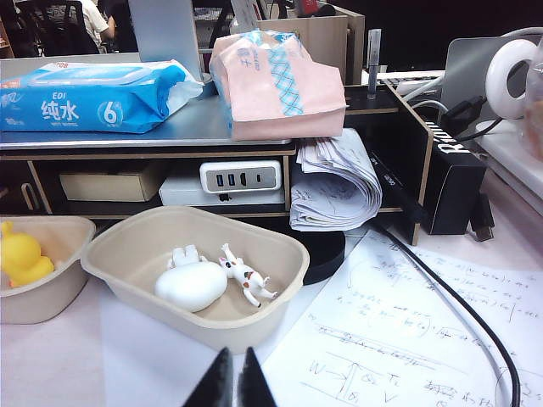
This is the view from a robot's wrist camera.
Operator: Report the depth value at the spot at [445, 315]. Give it in cm. Tell me briefly.
Robot: About 31.3 centimeters.
Operator: Which is at less depth: the spot at [19, 141] or the spot at [526, 333]? Tell me briefly.
Robot: Closer: the spot at [526, 333]
Operator: How far is the spot at [359, 147] to the spot at [398, 113]? Give it in cm. Tell me briefly.
Robot: ~8.2 centimeters
Operator: Camera-to-spot at [222, 81] range? Give it in cm. Tell me briefly.
Robot: 34.1 centimeters from the camera.
